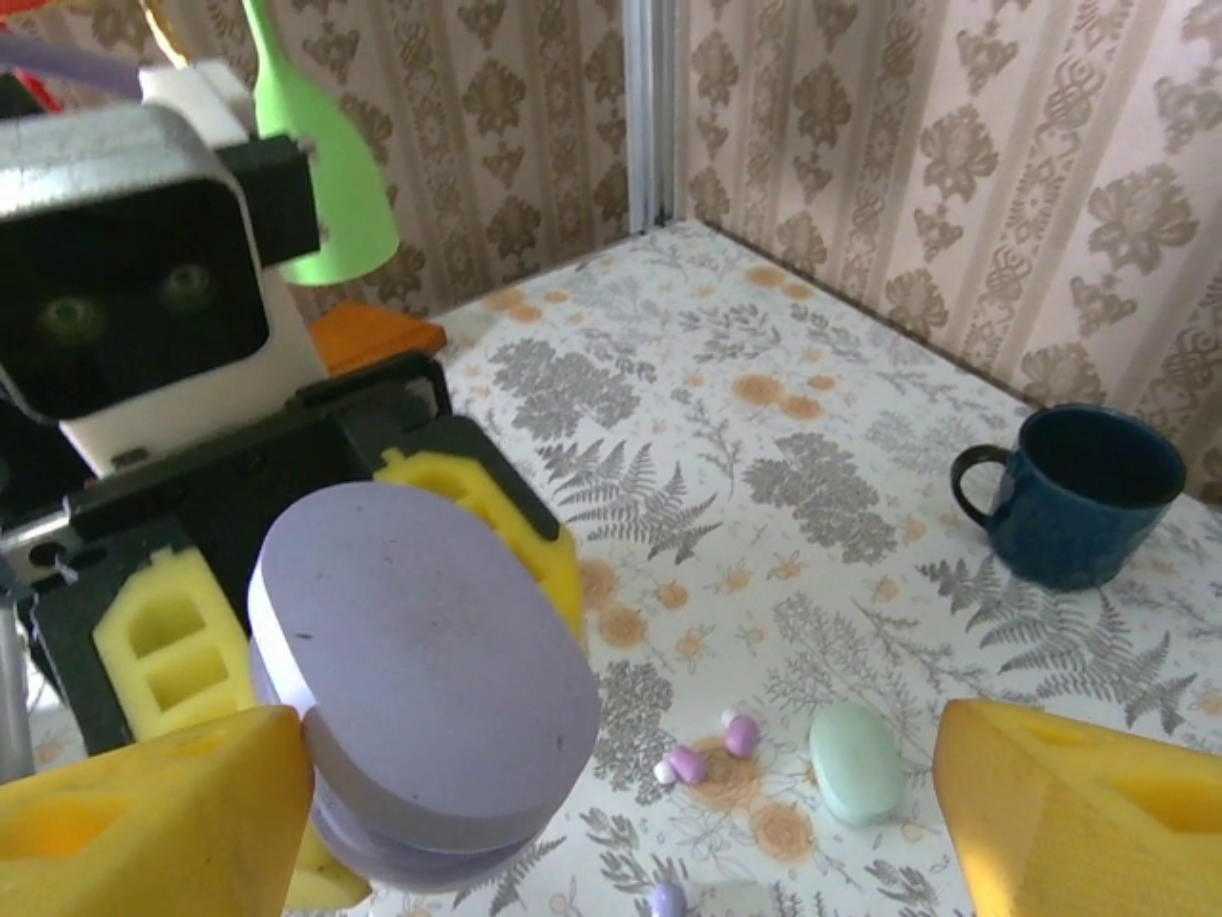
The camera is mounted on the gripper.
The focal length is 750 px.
Looking at this picture, how long is the lilac oval charging case at pixel (411, 669)? A rough figure will do. Tell me briefly.

6 centimetres or so.

how wide would u say the lilac oval charging case at pixel (411, 669) is
A rough figure will do. Answer in a sentence.

I'd put it at 4 centimetres.

Length of the straight line joining the lilac oval charging case at pixel (411, 669) and the mint oval case at pixel (860, 761)? A rough figure will do. Tell me briefly.

About 34 centimetres.

Report the depth value at the lilac oval charging case at pixel (411, 669). A rough figure will do. Tell me briefly.

Roughly 10 centimetres from the viewpoint.

Where along the depth axis is the mint oval case at pixel (860, 761), counting from the camera? A rough figure will do. Tell me briefly.

Roughly 37 centimetres.

